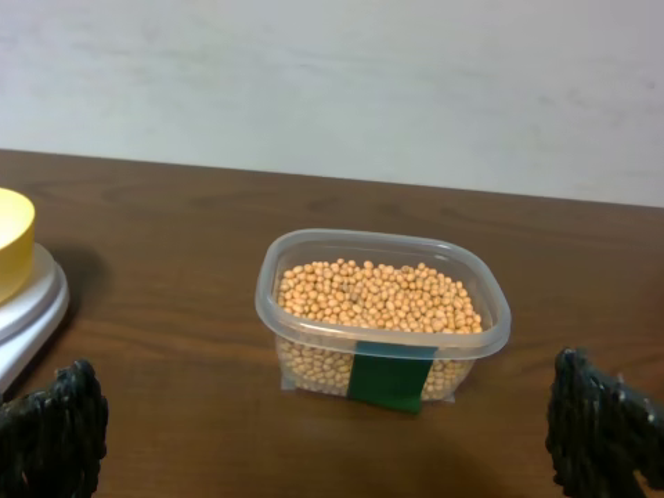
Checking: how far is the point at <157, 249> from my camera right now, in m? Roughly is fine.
I'd estimate 0.43 metres.
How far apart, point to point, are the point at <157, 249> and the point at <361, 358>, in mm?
roughly 257 millimetres
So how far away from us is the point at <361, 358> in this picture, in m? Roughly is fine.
It's roughly 0.27 metres from the lens.
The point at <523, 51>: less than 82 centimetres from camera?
Yes.
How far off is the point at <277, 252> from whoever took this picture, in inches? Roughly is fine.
Depth: 12 inches.
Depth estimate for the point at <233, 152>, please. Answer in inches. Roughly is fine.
Depth: 23 inches.
